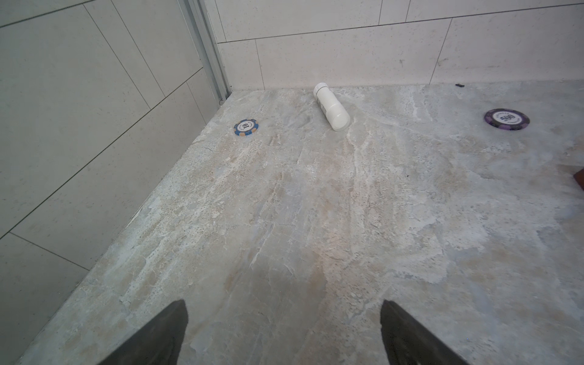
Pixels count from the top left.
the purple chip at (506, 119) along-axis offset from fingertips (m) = 0.187
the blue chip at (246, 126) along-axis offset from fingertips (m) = 0.272
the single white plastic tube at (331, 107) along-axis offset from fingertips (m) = 0.234
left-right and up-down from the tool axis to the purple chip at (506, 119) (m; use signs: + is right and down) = 0.267, -0.051
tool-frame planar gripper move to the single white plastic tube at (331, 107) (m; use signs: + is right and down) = 0.069, -0.058
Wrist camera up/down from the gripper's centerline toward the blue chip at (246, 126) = up
